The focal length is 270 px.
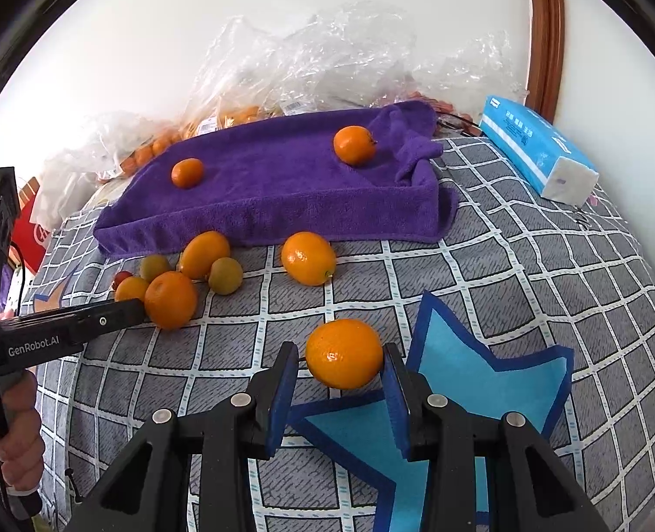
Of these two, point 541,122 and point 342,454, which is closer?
point 342,454

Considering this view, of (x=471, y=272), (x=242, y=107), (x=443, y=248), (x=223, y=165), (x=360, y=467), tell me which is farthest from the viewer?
(x=242, y=107)

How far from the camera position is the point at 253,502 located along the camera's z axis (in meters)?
0.086

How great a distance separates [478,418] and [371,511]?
70mm

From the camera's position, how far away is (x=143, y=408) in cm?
11.7

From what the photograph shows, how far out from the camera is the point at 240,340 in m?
0.150

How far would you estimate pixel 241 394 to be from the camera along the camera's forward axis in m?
0.074

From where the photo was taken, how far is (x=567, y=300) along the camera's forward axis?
12.7 centimetres

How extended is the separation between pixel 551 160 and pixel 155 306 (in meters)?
0.344

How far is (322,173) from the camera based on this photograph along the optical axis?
0.833 feet

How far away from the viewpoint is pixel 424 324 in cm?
14.1

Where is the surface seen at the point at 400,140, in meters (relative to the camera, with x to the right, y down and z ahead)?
(0.072, -0.127, 0.243)

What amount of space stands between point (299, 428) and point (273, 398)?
0.159 feet

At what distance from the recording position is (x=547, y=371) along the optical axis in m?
0.100

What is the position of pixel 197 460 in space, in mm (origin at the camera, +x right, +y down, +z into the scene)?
(-68, 97, 98)

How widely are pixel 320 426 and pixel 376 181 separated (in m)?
0.196

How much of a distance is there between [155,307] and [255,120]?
0.351 m

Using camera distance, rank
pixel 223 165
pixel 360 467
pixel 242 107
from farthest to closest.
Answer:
pixel 242 107 → pixel 223 165 → pixel 360 467

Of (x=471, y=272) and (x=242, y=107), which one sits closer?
(x=471, y=272)

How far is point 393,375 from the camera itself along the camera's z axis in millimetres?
87

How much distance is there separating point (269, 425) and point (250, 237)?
0.152 meters

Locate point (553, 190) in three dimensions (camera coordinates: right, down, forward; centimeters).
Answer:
(22.3, -8.1, 18.9)

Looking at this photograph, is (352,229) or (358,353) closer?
(358,353)
